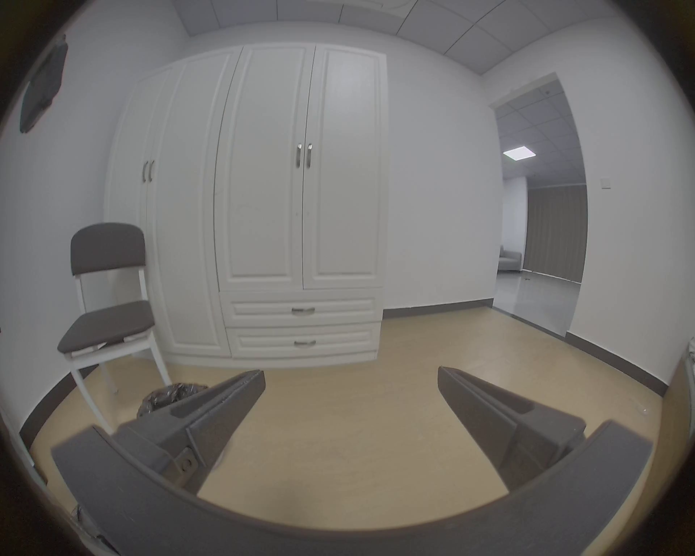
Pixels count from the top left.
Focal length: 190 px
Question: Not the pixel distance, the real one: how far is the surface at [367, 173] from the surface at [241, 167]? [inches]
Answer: Roughly 22.2in.

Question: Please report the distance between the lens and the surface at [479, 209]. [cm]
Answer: It's 158.8cm away.

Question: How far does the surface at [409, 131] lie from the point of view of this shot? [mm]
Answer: I'd say 1278mm.

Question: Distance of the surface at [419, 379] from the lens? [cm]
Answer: Its depth is about 85.9cm.

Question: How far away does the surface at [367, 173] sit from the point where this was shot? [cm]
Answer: 79.5cm from the camera.

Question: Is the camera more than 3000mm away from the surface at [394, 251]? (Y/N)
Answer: N

